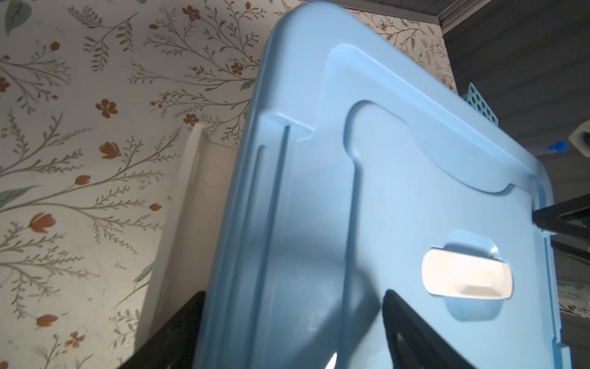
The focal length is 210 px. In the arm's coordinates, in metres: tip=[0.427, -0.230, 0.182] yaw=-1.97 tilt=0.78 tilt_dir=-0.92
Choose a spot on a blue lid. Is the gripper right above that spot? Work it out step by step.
Blue lid: at (375, 173)
Where the gripper would land: (293, 304)
Gap right in the picture ≈ 0.040 m
Gap up in the picture ≈ 0.058 m
Picture right, in the arm's axes = (cos(yaw), sin(yaw)) = (cos(-1.97), sin(-1.97)) = (-0.389, -0.921)
Picture up, in the arm's axes = (-sin(yaw), cos(yaw)) = (0.921, -0.389)
Move = gap right × picture right + gap up × picture up = 0.040 × (-0.389, -0.921) + 0.058 × (0.921, -0.389) = (0.038, -0.059) m
Goal = tip + move = (0.427, -0.230) + (0.038, -0.059) = (0.465, -0.289) m
Distance to move = √(0.038² + (-0.059)²) = 0.070 m
Lined up (within 0.02 m)? 0.070 ≥ 0.02, so no
